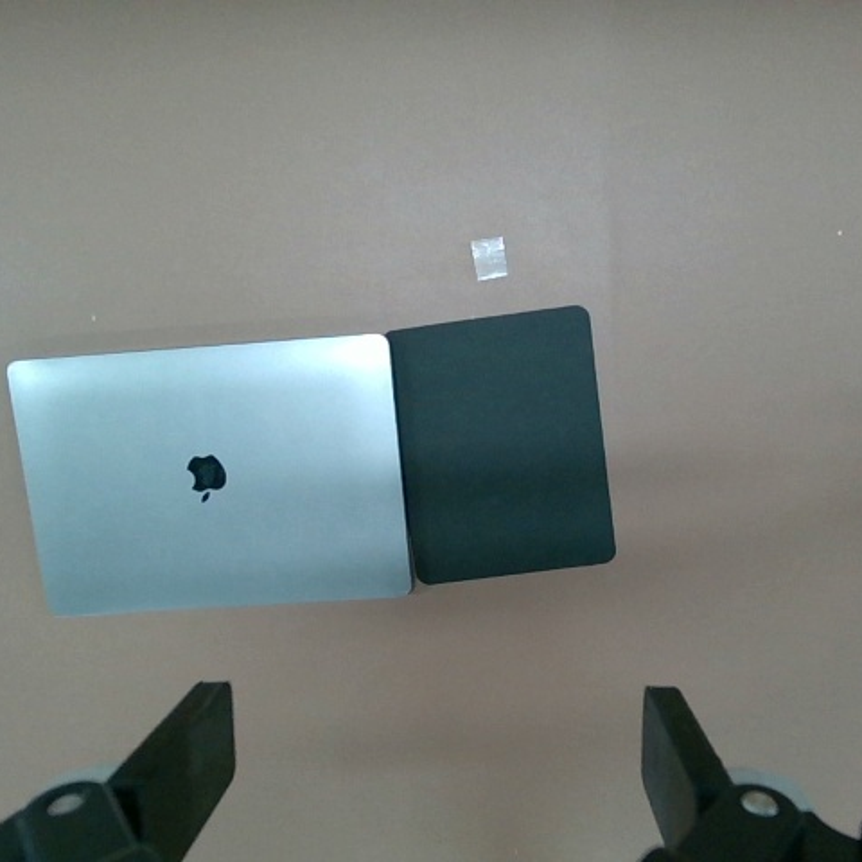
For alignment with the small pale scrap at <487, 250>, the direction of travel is right.
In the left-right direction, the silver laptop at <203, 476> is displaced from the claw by 0.209 metres to the left.
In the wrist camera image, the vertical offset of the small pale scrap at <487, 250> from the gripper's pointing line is 0.172 metres up.
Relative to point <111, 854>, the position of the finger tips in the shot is higher.
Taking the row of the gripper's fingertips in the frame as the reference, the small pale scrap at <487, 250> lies above it.
